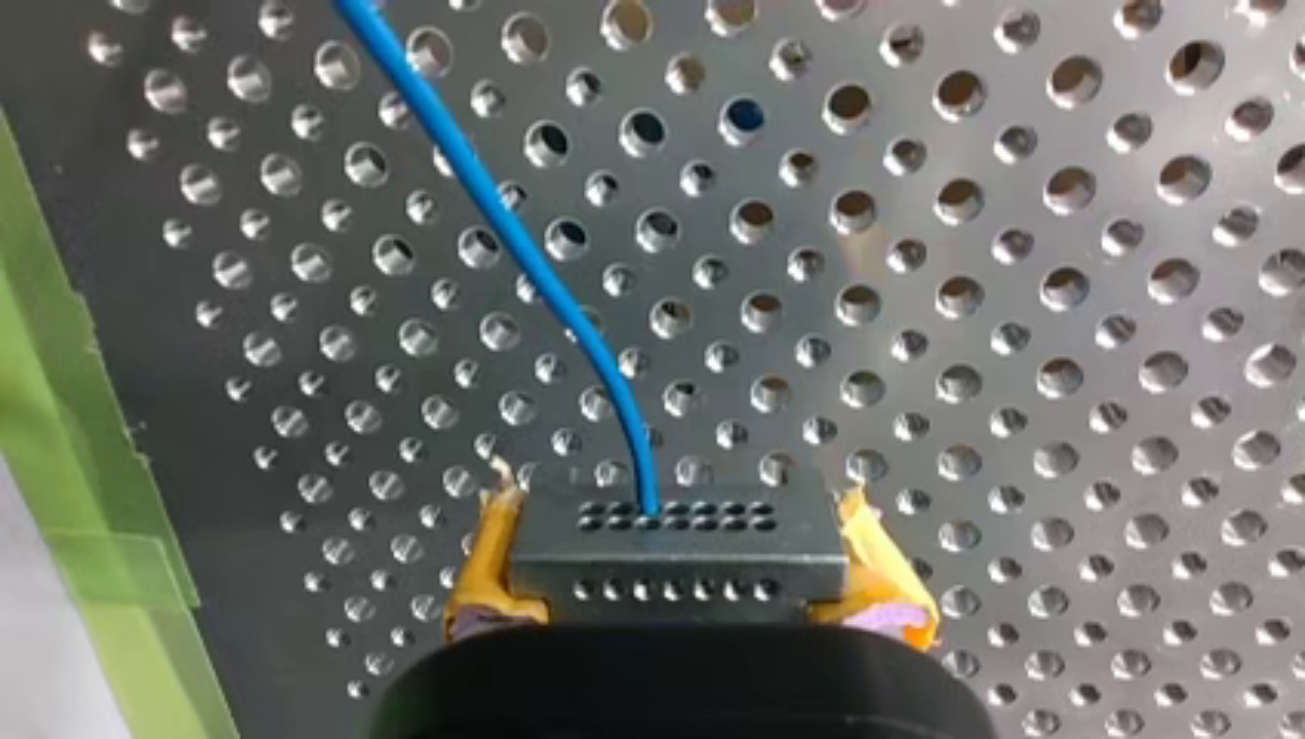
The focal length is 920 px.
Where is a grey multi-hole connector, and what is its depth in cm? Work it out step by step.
Pixel: (737, 558)
Edge pixels: (515, 548), (841, 548)
Size in pixels = 841 - 515 = 326 px
True size ≈ 4.0 cm
Depth = focal length · true size / size in pixels = 920 · 4.0 / 326 = 11.3 cm
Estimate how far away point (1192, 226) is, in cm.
17.8
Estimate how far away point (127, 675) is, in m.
0.290
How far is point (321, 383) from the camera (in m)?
0.230
